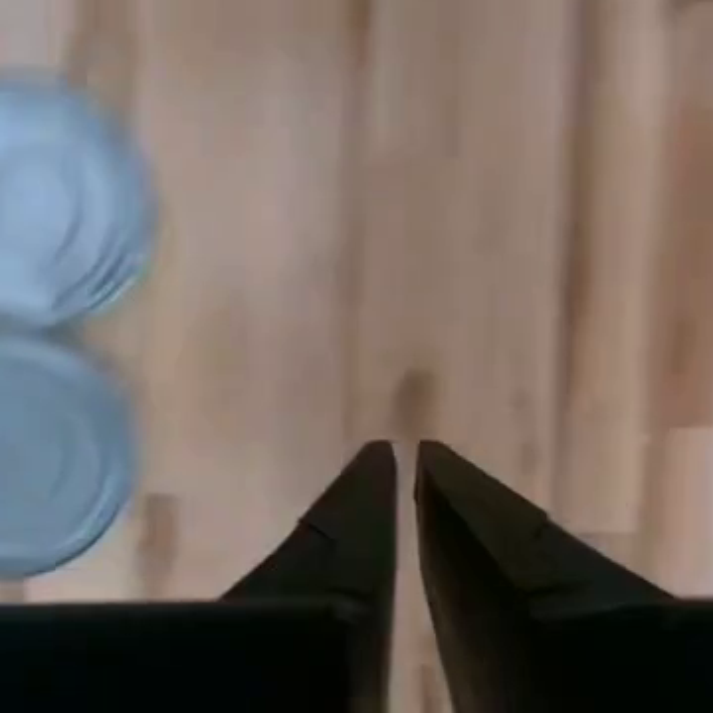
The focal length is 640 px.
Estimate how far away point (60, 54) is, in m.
0.250
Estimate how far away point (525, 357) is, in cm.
28.9
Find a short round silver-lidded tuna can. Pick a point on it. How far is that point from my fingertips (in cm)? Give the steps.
Where the fingertips would meet: at (416, 465), depth ≈ 10.9 cm
Short round silver-lidded tuna can: at (4, 452), depth ≈ 22.4 cm
Forward = object depth − fingertip depth = 22.4 − 10.9 = 11.5 cm
Right of the fingertips ≈ -13.4 cm
Down from the fingertips ≈ 1.5 cm
Total distance = √(forward² + right² + down²) = √(11.5² + (-13.4)² + 1.5²) = 17.7 cm
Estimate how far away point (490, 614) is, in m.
0.067
